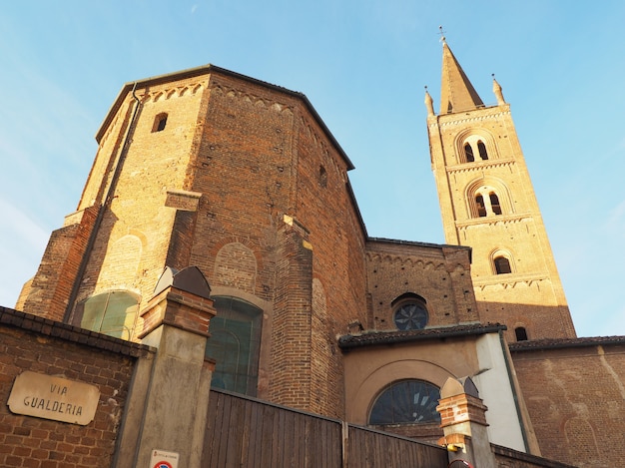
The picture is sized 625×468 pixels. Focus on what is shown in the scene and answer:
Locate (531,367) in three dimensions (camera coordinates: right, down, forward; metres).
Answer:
(6.88, 4.20, 15.35)

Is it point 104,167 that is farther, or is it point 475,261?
point 475,261

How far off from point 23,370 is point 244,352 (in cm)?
638

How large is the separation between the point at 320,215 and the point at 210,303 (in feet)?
28.4

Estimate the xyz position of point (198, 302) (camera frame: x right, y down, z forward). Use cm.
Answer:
(-134, 81, 575)

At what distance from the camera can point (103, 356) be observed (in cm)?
496

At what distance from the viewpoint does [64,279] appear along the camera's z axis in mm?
10789

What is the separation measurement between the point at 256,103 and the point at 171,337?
10352mm

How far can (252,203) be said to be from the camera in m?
12.5

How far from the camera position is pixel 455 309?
18062mm

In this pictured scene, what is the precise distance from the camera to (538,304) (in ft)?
85.3

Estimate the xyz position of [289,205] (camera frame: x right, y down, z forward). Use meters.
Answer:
(-0.61, -0.76, 12.75)

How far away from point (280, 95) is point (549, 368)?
11.9m

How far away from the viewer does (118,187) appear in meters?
12.8

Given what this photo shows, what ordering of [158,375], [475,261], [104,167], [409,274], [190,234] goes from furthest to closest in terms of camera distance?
[475,261] > [409,274] > [104,167] > [190,234] > [158,375]

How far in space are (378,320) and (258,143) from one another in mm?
8449

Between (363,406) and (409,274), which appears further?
(409,274)

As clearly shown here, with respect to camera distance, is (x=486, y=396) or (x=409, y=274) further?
(x=409, y=274)

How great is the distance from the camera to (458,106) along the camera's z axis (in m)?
38.9

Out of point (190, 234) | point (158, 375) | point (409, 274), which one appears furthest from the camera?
point (409, 274)

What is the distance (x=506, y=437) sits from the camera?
1061cm

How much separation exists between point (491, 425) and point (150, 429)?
858cm

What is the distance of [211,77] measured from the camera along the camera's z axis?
14.3 m
